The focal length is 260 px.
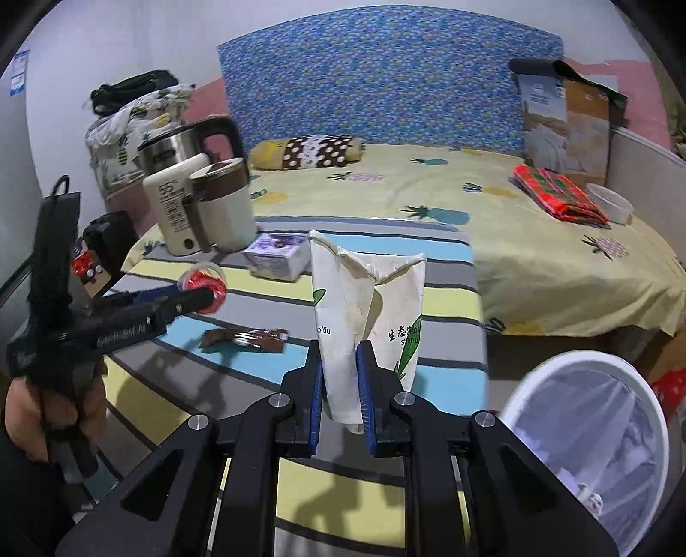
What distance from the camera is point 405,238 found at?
1.184ft

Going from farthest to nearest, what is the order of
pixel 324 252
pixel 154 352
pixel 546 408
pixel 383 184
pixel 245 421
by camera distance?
pixel 383 184 > pixel 154 352 > pixel 546 408 > pixel 324 252 > pixel 245 421

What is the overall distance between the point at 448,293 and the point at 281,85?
1.415 m

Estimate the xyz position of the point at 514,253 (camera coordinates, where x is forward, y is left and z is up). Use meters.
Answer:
(0.426, -0.348, 0.059)

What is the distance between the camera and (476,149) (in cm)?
108.1

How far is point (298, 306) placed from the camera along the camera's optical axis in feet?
0.911

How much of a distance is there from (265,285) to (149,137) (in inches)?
40.66

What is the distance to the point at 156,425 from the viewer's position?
17.0 cm

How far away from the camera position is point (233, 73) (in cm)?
106.9

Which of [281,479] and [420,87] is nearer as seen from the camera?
[281,479]

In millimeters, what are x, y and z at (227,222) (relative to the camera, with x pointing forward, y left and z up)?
(358, 158, 91)

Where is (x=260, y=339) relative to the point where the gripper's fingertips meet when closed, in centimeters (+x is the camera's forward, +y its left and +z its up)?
(11.5, 7.3, -1.7)

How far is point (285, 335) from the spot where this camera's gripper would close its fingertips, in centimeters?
12.7

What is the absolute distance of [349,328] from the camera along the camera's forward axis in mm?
118

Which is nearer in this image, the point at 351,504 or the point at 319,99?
the point at 351,504

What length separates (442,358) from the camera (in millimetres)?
203

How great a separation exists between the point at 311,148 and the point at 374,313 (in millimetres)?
1092

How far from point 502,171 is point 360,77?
0.801 meters

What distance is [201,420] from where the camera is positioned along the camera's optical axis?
2.51 inches

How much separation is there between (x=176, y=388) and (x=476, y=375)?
0.266m

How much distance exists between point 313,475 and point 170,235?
0.426 metres

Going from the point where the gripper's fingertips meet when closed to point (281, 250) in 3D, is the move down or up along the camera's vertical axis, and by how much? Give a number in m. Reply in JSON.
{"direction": "up", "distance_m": 0.075}

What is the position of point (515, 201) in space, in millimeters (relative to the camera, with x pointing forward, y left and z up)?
(612, -524, 242)

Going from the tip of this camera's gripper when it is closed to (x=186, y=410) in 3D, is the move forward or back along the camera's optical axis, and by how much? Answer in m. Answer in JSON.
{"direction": "forward", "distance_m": 0.055}

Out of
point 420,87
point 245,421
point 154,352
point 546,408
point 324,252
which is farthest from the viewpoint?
point 420,87

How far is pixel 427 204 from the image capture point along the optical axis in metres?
0.625
